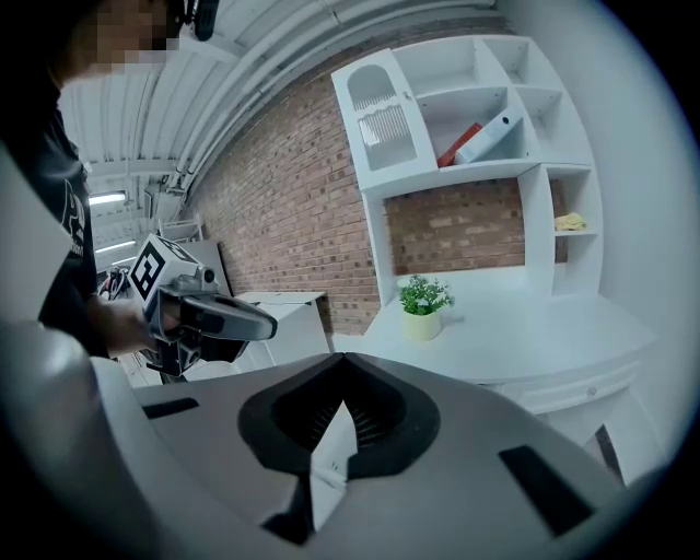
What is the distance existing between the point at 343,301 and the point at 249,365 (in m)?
1.151

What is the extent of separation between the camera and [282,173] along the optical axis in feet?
3.746

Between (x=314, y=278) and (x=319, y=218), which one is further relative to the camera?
(x=314, y=278)

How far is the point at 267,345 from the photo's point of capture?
0.788 meters

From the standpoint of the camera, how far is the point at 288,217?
1231 mm

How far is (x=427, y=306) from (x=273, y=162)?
1498 millimetres

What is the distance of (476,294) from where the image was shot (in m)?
0.596

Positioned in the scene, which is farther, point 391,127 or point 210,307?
point 391,127

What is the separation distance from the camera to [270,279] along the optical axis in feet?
5.016

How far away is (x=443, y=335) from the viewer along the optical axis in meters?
0.441

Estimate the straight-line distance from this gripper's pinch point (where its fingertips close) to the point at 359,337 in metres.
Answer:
1.189

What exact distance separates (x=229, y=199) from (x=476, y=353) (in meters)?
2.328

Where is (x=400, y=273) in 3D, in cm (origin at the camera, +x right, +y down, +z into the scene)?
(32.2, -0.2, 95.1)

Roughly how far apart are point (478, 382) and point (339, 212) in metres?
1.047

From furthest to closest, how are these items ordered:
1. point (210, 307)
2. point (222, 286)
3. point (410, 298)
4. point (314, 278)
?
1. point (222, 286)
2. point (314, 278)
3. point (410, 298)
4. point (210, 307)

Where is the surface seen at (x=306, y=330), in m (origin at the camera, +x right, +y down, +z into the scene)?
(-0.267, 0.380, 1.059)

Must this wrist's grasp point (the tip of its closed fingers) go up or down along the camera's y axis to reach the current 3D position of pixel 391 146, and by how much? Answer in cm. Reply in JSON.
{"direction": "up", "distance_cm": 53.8}

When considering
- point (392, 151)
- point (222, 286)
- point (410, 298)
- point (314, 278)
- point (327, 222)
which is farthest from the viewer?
point (222, 286)

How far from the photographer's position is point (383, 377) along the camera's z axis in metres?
0.075

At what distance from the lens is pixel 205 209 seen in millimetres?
1916

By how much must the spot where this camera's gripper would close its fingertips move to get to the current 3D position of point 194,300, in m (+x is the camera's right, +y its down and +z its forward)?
(-0.151, -0.026, 0.028)

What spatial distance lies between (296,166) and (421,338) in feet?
4.295

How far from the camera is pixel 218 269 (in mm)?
1816

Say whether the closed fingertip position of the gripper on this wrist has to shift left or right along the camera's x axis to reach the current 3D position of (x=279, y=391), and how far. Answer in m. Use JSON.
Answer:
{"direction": "left", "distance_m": 0.020}

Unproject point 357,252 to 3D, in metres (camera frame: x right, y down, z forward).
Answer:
(0.067, -0.143, 1.046)

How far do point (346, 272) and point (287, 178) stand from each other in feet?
2.835
